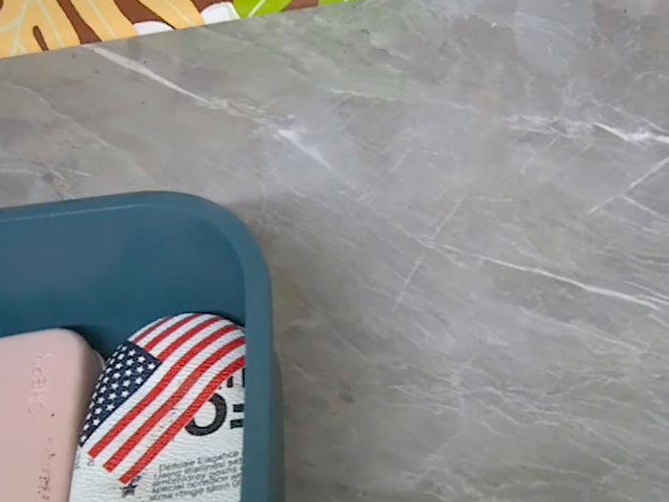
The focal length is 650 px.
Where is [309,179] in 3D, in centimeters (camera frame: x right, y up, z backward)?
(-1.0, 3.3, -36.0)

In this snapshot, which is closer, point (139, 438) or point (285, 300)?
point (139, 438)

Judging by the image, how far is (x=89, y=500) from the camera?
0.733 ft

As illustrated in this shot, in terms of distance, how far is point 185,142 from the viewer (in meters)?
0.398

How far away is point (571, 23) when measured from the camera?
16.03 inches

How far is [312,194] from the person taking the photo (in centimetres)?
35.2

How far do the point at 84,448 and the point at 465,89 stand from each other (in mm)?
266

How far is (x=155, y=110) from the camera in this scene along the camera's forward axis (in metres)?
0.422

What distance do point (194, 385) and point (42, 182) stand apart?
197 millimetres

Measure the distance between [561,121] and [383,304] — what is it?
0.147 m

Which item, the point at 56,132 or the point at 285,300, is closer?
the point at 285,300

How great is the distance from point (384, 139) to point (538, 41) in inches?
4.70

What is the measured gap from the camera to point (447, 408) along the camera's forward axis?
257 mm

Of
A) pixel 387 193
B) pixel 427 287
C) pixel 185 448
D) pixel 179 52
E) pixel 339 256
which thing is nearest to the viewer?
pixel 185 448

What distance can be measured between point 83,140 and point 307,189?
0.140 m

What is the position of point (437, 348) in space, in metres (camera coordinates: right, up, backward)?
(0.046, -0.040, -0.276)

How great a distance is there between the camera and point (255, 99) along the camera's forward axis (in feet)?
1.351

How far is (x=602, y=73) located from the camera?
37.2 centimetres

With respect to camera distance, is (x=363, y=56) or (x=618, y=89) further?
(x=363, y=56)

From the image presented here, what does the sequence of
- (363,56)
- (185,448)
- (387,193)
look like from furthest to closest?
1. (363,56)
2. (387,193)
3. (185,448)

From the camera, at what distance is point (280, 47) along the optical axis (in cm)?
44.2

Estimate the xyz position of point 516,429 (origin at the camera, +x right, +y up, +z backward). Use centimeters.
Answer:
(7.3, -6.6, -24.4)

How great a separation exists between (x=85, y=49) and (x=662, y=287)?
1.257 feet
